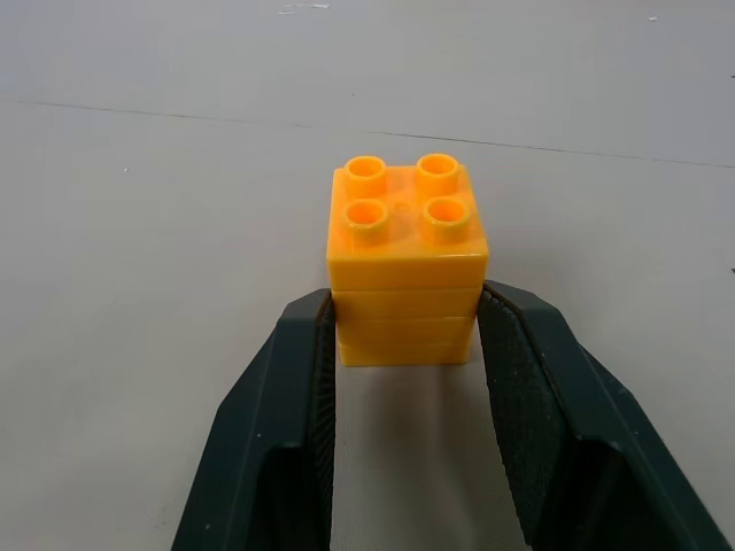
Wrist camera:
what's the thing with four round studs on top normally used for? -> building things in play
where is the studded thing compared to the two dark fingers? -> it's between the tips of the two fingers.
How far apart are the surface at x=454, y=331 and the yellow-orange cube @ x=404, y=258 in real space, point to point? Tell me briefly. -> Around 0.028 m, point to point.
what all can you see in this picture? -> a yellow-orange toy block, two dark gripper fingers and a pale grey surface with a thin seam across it.
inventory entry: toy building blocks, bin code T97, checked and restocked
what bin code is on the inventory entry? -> T97
